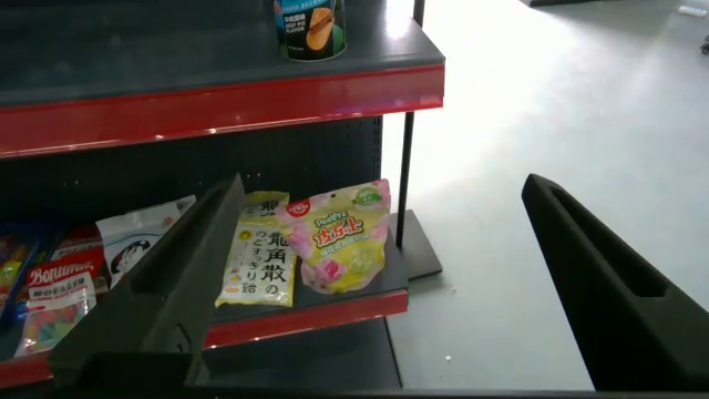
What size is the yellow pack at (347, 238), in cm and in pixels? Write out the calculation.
Physical size ≈ 15.1 cm
Edge pixels: (297, 252), (388, 228)
Size in pixels = sqrt((388 - 297)^2 + (252 - 228)^2) = 94 px
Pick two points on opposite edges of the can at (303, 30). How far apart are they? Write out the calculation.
Physical size ≈ 6.1 cm
Edge pixels: (277, 30), (345, 30)
Size in pixels = 345 - 277 = 68 px
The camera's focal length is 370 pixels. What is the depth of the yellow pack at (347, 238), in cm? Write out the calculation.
Distance from the camera = focal length * physical size / size in pixels = 370 * 15.1 / 94 = 59.4 cm
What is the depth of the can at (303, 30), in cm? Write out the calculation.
Distance from the camera = focal length * physical size / size in pixels = 370 * 6.1 / 68 = 33.2 cm
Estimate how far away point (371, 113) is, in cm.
34.2
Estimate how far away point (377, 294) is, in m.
0.640
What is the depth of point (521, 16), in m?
2.769
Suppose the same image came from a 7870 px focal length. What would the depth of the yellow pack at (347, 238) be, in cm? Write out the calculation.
Distance from the camera = focal length * physical size / size in pixels = 7870 * 15.1 / 94 = 1264.2 cm
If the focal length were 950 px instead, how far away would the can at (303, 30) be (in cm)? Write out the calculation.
Distance from the camera = focal length * physical size / size in pixels = 950 * 6.1 / 68 = 85.2 cm
